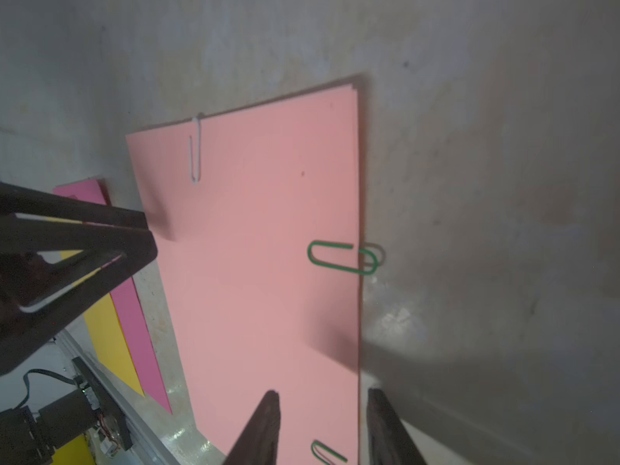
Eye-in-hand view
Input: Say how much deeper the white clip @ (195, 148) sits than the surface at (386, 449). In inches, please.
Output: About 2.4 inches
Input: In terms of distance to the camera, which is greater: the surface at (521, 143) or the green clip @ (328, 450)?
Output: The green clip @ (328, 450)
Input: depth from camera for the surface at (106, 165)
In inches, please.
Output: About 7.6 inches
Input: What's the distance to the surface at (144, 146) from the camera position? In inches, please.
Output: About 6.0 inches
